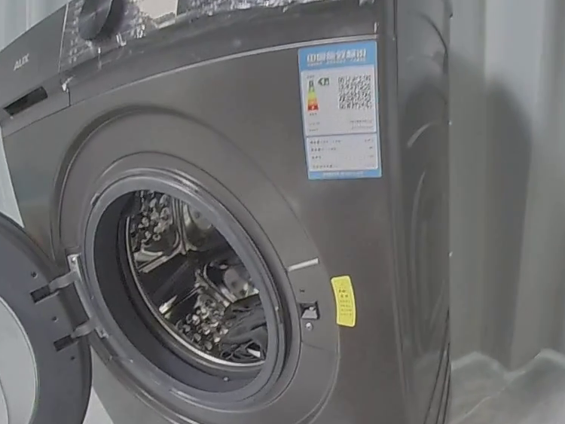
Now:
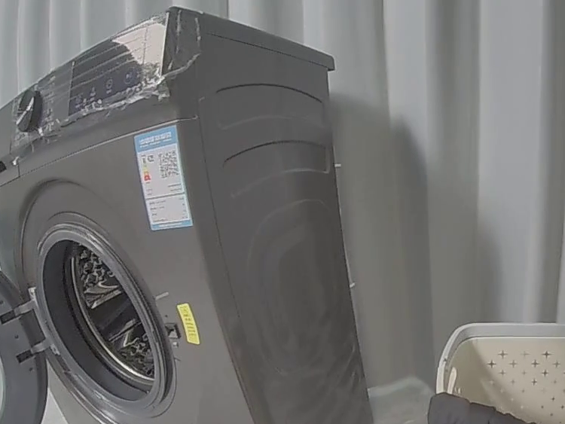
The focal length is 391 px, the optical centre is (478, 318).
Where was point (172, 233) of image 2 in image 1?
[344, 183]
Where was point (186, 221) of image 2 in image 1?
[372, 169]
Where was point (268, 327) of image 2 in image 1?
[418, 303]
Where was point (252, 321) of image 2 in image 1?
[412, 297]
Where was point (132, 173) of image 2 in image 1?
[287, 100]
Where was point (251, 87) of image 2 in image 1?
[420, 18]
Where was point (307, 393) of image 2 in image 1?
[431, 375]
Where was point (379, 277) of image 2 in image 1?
[461, 247]
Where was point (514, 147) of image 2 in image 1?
out of view
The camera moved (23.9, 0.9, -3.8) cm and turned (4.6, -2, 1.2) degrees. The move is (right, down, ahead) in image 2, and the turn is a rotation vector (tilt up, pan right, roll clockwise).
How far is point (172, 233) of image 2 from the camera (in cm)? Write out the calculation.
Same point in image 1: (344, 183)
Lens distortion: too large to triangulate
Depth ≈ 36.6 cm
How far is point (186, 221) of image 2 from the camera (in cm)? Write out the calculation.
Same point in image 1: (372, 169)
Lens distortion: too large to triangulate
Depth ≈ 36.0 cm
